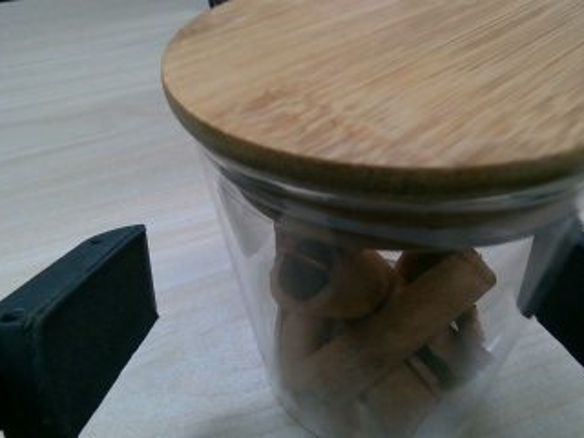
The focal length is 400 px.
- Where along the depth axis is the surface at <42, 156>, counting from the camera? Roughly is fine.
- around 22cm
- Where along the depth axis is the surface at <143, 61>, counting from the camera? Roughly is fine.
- around 30cm
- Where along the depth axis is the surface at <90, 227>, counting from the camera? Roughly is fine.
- around 17cm
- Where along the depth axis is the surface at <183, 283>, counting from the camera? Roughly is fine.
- around 14cm
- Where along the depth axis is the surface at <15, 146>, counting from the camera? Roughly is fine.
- around 22cm
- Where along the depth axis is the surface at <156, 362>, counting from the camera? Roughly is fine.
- around 12cm
